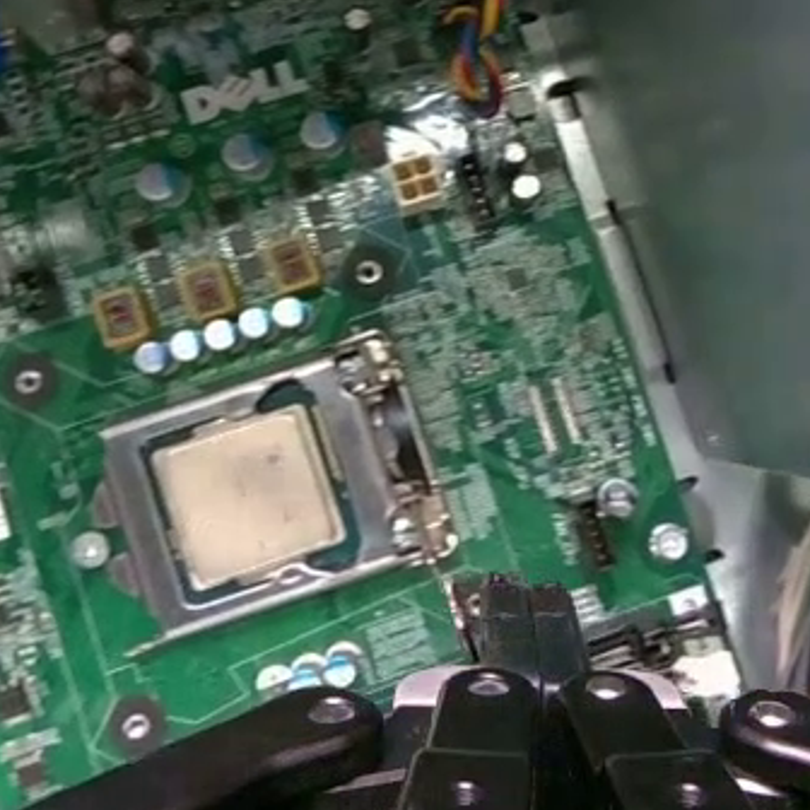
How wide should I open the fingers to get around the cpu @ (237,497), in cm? 3.4 cm
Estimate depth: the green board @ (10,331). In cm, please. 20.1 cm
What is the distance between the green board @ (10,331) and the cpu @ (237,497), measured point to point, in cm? 6.0 cm
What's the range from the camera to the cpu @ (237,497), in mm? 197 mm
